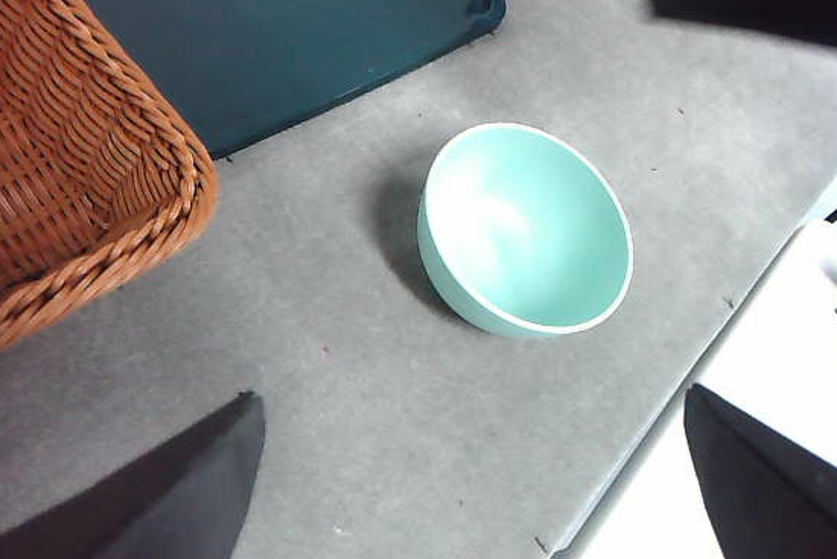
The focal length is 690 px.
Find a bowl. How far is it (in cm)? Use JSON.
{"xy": [527, 227], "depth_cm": 42.5}
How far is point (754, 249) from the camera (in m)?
0.509
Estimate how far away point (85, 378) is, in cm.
28.6
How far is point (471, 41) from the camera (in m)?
0.474
